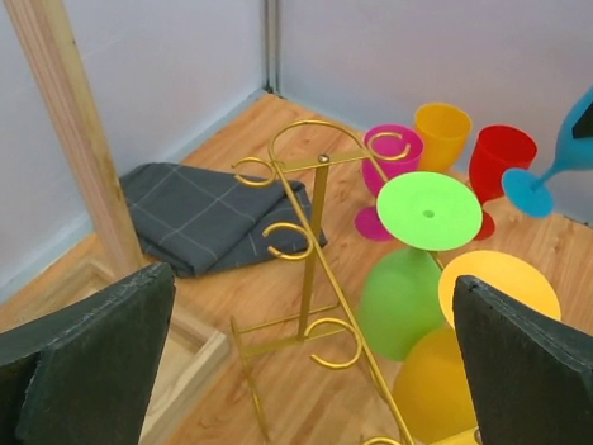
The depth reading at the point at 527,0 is 27.4 inches.
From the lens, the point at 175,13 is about 30.4 inches away.
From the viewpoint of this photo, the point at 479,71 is 31.7 inches away.
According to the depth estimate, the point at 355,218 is 31.6 inches from the camera.
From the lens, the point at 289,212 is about 30.5 inches away.
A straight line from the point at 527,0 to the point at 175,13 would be 20.8 inches long.
